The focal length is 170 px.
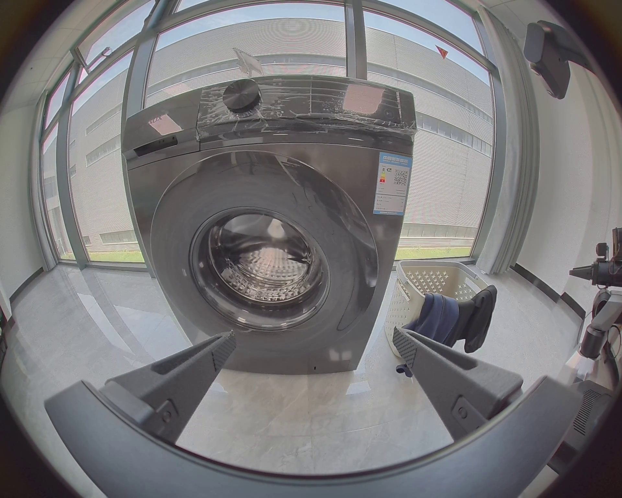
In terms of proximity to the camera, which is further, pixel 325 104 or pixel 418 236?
pixel 418 236

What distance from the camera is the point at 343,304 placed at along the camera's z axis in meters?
0.343

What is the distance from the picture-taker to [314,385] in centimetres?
50.3

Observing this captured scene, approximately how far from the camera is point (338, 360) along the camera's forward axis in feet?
1.614

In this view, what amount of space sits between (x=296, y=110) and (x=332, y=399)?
2.522 feet

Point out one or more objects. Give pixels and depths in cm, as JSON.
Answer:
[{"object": "washing machine", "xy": [272, 220], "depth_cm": 29.3}]

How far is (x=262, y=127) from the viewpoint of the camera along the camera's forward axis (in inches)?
8.60

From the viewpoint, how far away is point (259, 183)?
239 mm

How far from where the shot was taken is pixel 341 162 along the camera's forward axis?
0.822 ft

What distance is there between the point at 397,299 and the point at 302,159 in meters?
0.607

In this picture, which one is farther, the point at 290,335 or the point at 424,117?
the point at 424,117

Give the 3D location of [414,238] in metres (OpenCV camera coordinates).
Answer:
(0.842, -0.087, 1.233)

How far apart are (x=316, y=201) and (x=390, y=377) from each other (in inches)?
27.11

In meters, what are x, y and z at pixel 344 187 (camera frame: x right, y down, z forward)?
(0.056, -0.102, 0.269)

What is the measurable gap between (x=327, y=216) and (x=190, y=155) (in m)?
0.258

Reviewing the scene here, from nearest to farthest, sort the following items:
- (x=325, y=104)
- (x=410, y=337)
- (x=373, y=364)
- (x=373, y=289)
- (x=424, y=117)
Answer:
(x=410, y=337)
(x=325, y=104)
(x=373, y=289)
(x=373, y=364)
(x=424, y=117)

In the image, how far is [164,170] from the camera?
0.235m

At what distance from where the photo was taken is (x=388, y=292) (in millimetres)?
990
